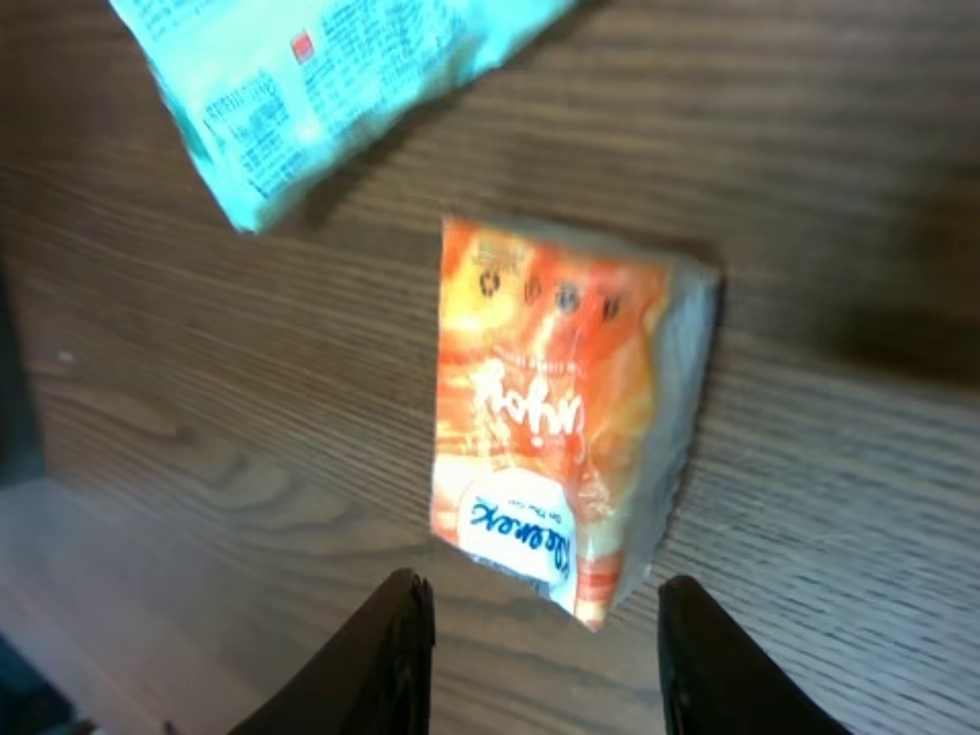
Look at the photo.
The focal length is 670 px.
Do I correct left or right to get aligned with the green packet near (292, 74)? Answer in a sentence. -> Relative to my fingers, the green packet near (292, 74) is on my left.
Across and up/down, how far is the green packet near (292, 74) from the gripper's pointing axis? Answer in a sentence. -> The sideways and vertical offset from the gripper's axis to the green packet near (292, 74) is 2.4 in left and 2.7 in up.
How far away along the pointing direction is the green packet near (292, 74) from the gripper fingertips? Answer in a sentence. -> The forward offset of the green packet near (292, 74) from the gripper's fingertips along the tool axis is 3.4 in.
